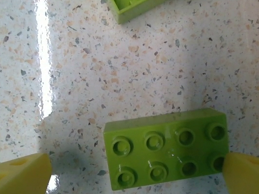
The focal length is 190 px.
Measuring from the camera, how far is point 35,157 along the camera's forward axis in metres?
0.085

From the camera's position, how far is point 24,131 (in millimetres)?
110

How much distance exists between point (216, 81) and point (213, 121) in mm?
30

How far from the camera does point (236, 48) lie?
0.366ft

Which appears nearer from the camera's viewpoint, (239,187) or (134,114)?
(239,187)

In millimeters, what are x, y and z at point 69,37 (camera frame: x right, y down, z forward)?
(-33, -33, 106)

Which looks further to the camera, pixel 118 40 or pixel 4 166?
pixel 118 40

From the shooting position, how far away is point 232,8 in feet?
0.356

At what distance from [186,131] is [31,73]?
0.090 m

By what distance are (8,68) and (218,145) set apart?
0.397ft

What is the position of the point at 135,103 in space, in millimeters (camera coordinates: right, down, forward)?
(4, 4, 112)

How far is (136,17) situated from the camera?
0.106 metres

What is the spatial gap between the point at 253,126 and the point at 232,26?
0.209ft

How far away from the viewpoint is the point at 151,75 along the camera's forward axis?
11.1 centimetres

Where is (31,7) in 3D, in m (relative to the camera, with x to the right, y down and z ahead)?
(-0.054, -0.049, 0.103)

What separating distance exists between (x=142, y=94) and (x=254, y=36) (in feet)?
0.249

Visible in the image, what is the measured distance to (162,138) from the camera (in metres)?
0.095

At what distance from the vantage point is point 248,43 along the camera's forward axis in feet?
0.366

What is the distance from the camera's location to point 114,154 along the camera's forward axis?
0.308 feet

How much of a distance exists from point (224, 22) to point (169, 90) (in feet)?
0.171

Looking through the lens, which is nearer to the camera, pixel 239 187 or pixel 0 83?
pixel 239 187
